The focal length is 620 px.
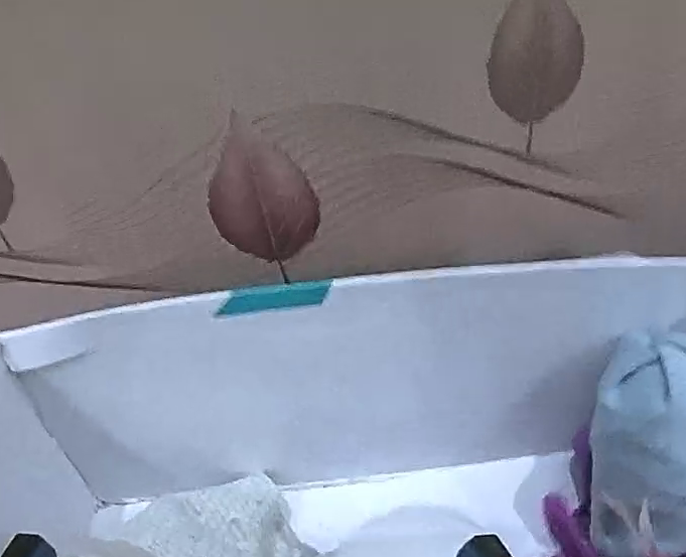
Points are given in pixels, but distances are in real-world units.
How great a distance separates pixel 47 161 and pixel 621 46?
0.30 m

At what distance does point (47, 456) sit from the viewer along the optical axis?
0.765ft

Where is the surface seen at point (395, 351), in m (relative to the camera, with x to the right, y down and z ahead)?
(0.020, 0.027, 0.231)

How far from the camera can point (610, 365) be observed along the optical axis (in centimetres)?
22.3

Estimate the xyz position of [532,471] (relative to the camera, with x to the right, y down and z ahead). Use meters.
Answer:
(0.091, 0.088, 0.274)

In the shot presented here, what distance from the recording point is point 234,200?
0.33 metres

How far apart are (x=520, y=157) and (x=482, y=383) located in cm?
15.0

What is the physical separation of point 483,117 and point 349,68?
0.252ft

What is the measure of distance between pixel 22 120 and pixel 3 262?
0.324 ft

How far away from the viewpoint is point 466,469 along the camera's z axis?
279mm

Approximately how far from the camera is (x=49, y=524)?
222mm

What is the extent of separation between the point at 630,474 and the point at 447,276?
3.97 inches

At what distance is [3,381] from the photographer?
8.17 inches

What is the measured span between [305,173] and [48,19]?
15.2 centimetres

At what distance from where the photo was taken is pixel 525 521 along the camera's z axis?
0.26 metres

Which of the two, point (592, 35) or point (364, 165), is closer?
point (592, 35)

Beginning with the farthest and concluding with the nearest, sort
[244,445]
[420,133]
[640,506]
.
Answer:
[420,133] → [244,445] → [640,506]

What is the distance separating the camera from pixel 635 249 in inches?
15.44

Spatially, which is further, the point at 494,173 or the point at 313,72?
the point at 494,173

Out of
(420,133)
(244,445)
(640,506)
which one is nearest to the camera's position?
(640,506)

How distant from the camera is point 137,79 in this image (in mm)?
270

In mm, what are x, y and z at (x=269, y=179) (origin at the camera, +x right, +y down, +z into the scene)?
(-38, -53, 326)

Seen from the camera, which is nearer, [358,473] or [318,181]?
[358,473]
